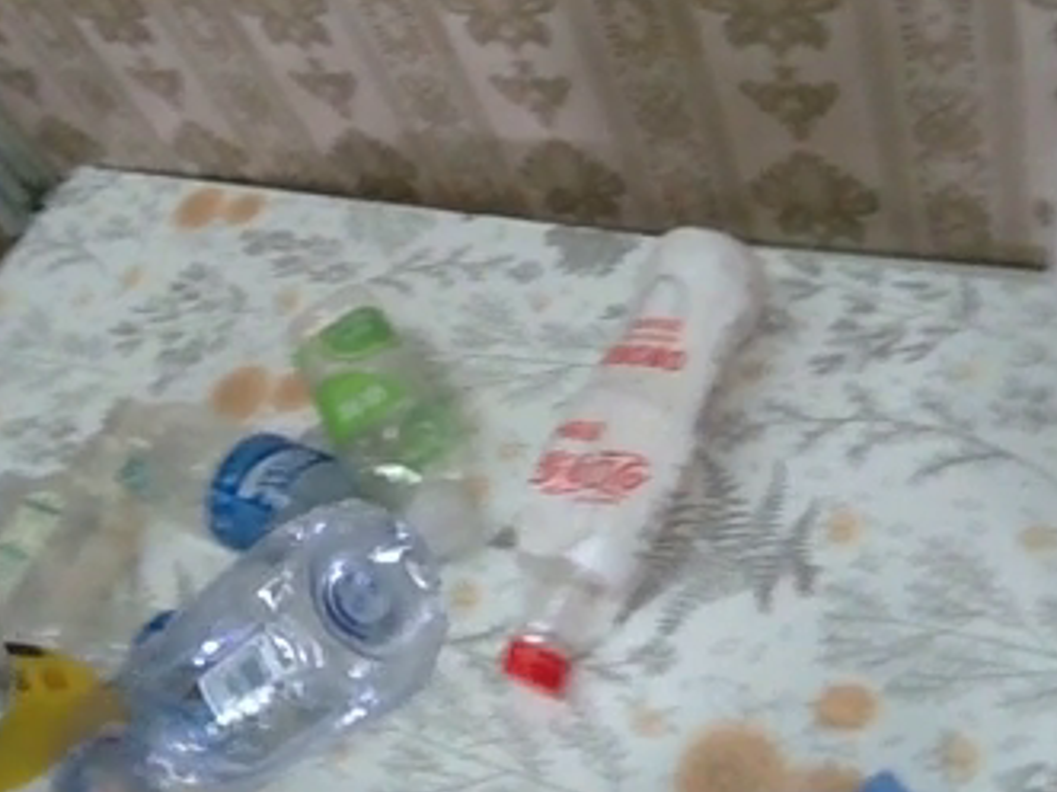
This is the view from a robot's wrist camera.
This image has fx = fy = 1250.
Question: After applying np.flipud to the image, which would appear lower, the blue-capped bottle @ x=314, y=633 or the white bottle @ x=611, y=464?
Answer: The white bottle.

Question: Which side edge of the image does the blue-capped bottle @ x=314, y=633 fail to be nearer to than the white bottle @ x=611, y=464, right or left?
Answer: Right.

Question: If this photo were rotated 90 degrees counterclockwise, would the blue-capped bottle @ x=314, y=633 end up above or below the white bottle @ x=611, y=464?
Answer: Below.

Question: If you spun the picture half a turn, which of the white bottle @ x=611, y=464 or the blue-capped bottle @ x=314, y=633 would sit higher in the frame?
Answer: The blue-capped bottle.

